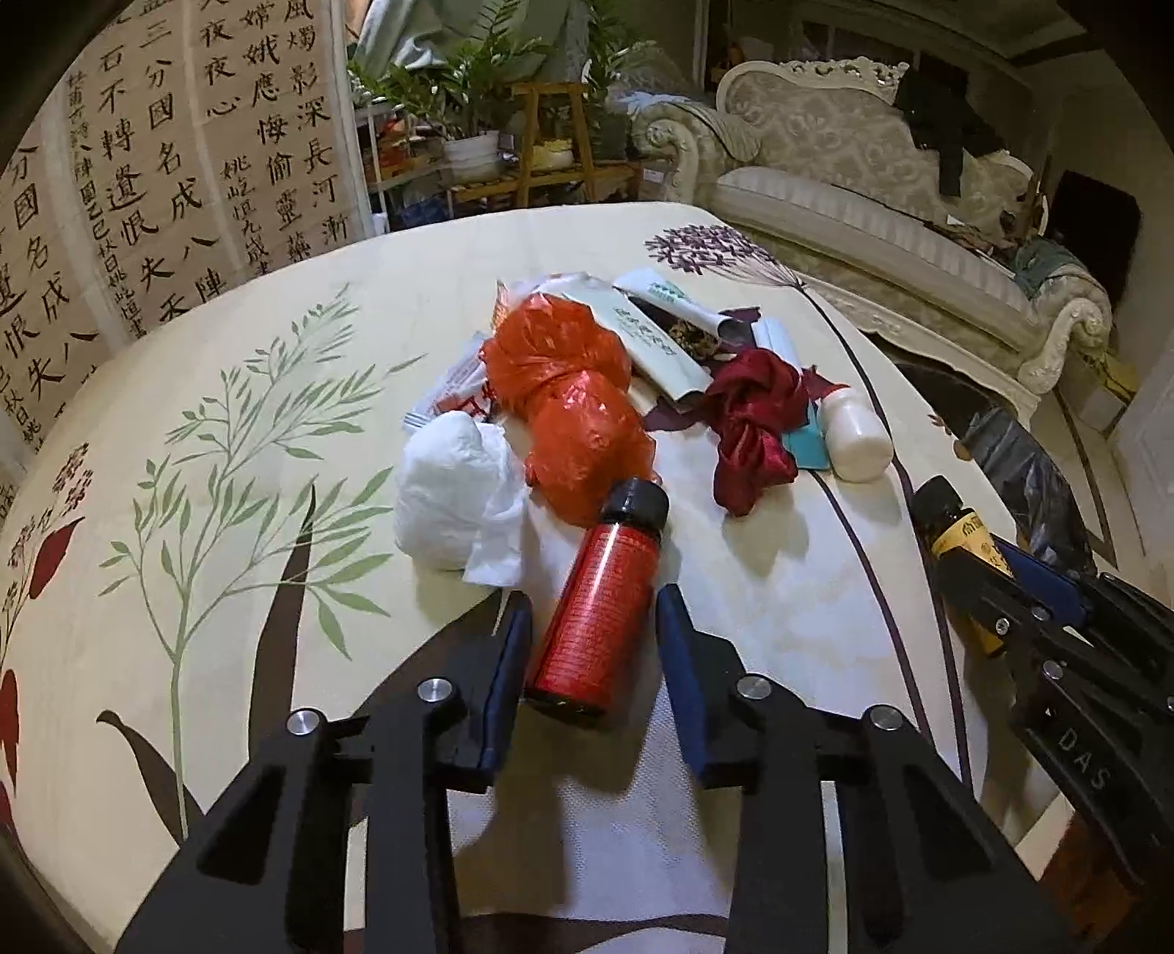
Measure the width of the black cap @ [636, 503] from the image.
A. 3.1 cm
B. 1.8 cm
B

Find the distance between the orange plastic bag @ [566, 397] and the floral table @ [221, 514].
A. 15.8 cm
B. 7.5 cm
A

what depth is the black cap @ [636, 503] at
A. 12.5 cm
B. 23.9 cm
A

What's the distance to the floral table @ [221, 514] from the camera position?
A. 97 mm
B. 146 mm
B

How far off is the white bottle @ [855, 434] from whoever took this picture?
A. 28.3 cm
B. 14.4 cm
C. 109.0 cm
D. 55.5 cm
B

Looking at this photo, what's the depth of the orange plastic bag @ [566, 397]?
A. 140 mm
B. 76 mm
A

